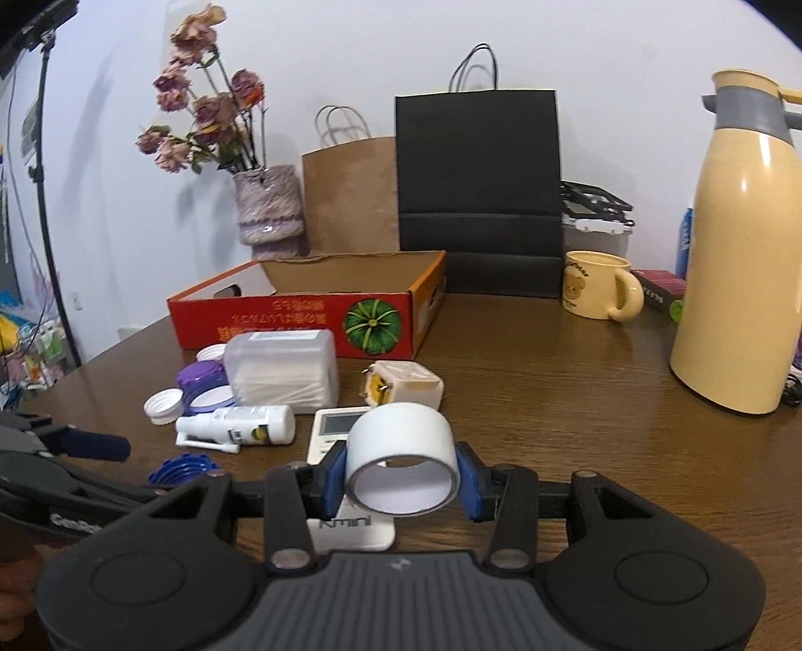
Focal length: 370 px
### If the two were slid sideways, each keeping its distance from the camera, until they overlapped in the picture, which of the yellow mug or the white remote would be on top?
The white remote.

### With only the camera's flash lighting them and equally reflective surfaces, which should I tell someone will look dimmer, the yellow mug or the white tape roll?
The yellow mug.

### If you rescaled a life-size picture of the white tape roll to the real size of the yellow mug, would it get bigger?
Yes.

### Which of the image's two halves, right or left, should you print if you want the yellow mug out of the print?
Left.

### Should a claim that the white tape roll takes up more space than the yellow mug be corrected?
Yes.

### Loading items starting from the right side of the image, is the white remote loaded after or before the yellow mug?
After.

